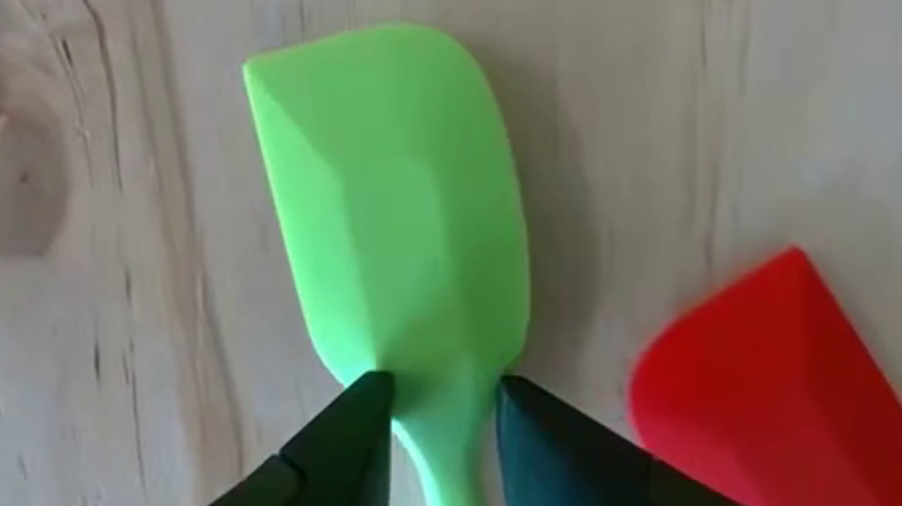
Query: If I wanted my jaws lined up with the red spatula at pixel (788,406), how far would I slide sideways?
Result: right: 5.5 cm
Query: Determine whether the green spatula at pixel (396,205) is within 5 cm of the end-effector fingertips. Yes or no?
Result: yes
